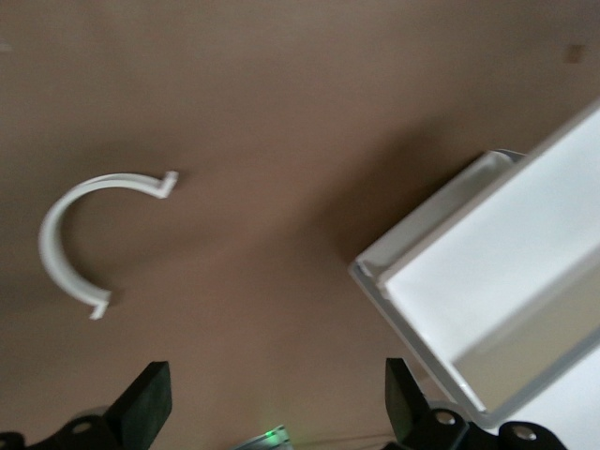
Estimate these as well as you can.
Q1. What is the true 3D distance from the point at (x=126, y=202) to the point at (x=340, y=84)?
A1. 11.0 inches.

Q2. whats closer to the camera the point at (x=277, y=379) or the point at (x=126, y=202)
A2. The point at (x=126, y=202).

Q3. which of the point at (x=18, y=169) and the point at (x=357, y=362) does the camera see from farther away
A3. The point at (x=357, y=362).

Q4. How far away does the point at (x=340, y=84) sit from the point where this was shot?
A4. 16.8 inches.

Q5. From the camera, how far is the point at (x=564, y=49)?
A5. 19.6 inches.

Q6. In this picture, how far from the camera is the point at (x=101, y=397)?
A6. 19.5 inches.

